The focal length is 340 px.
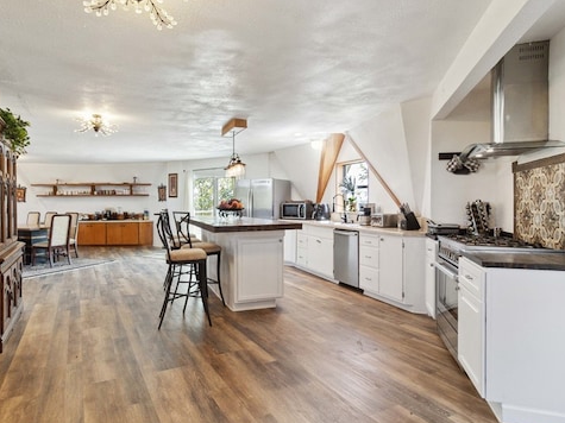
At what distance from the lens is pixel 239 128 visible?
15.2 ft

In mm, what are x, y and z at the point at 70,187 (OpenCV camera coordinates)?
(-6075, -699, 8991)

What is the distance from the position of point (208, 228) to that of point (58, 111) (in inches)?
94.8

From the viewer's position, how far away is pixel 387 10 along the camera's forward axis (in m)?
2.10

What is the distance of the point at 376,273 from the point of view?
4.41 metres

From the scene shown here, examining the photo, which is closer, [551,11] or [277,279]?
[551,11]

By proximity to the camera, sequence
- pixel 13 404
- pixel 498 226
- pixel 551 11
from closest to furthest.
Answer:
pixel 13 404, pixel 551 11, pixel 498 226

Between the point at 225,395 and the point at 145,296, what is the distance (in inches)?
104

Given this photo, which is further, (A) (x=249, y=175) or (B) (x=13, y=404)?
(A) (x=249, y=175)

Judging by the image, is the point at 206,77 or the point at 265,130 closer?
the point at 206,77

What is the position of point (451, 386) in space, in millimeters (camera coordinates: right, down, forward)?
(1122, 1184, 2386)

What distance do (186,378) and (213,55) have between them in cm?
242

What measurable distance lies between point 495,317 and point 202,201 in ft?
25.0

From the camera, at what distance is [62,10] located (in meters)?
1.88

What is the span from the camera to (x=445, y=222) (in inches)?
153

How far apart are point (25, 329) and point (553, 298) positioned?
13.8 ft

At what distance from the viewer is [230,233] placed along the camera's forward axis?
12.5 ft

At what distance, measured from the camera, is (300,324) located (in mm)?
3452

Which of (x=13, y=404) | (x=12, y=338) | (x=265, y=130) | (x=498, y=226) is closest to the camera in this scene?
(x=13, y=404)

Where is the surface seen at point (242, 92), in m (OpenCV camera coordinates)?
(-0.43, -1.23, 3.43)

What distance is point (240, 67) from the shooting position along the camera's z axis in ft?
9.24

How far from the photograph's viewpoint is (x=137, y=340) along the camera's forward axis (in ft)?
9.58

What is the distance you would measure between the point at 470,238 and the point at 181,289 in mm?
3539
